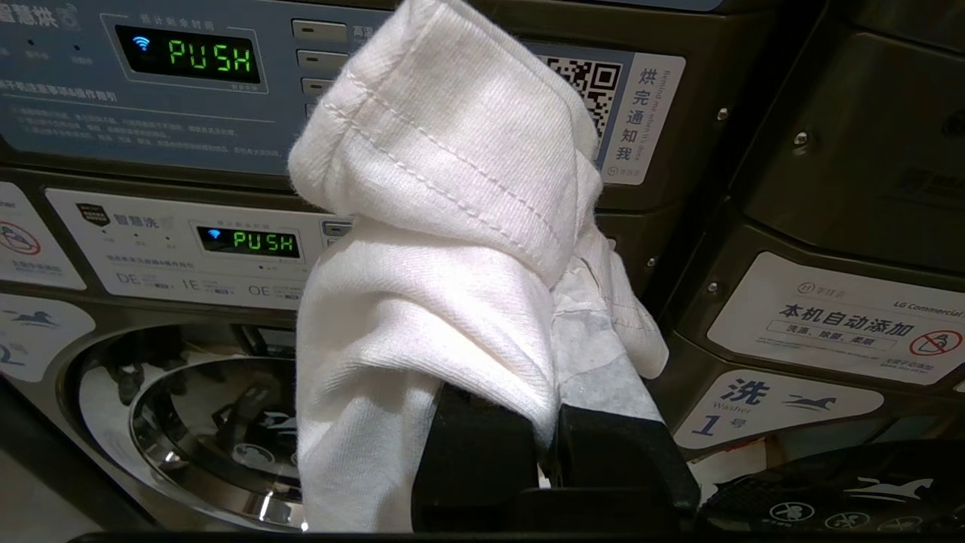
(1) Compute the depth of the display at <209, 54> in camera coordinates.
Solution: Approx. 25.9 centimetres
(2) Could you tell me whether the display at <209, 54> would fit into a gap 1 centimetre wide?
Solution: No
